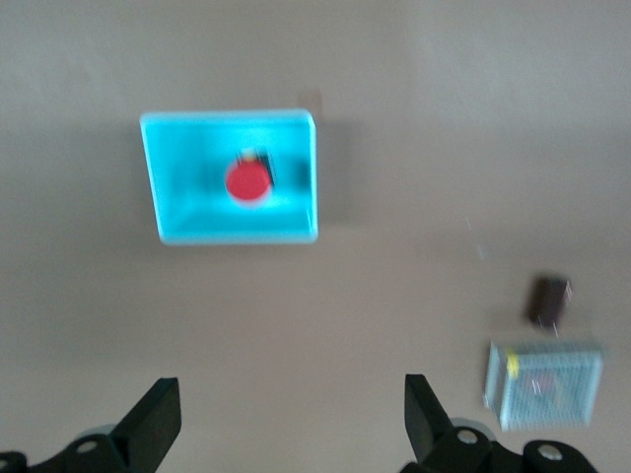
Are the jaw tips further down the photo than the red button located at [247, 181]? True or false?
true
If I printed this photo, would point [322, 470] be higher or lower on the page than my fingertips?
lower
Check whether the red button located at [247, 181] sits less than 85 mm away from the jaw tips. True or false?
false
